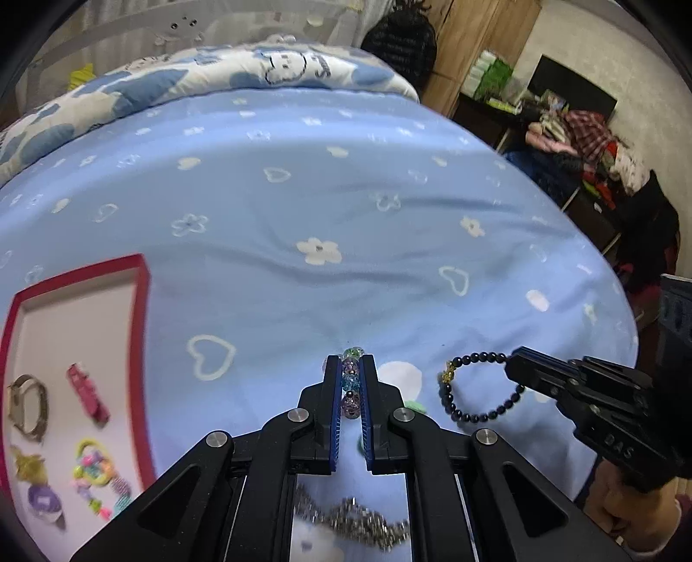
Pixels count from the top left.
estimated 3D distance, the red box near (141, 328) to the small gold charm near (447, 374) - 239 millimetres.
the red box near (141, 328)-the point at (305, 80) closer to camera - The red box near (141, 328).
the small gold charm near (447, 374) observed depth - 190 millimetres.
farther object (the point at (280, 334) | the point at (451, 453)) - The point at (280, 334).
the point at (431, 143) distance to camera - 555 millimetres.
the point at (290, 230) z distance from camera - 255 millimetres.
